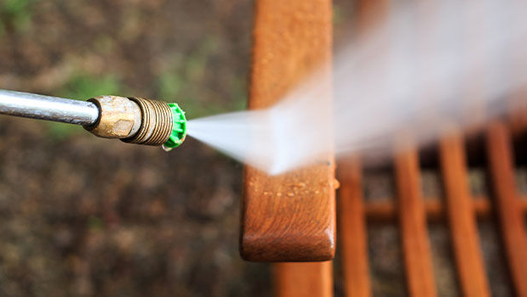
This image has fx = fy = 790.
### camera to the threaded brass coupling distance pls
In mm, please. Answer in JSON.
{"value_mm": 429}

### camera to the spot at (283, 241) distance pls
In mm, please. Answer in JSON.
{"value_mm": 455}

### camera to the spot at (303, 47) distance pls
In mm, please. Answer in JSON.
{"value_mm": 505}

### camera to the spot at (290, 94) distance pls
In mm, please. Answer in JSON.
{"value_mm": 490}

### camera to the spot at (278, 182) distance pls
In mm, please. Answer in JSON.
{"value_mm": 466}

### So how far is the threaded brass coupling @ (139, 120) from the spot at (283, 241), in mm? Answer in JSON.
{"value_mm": 106}

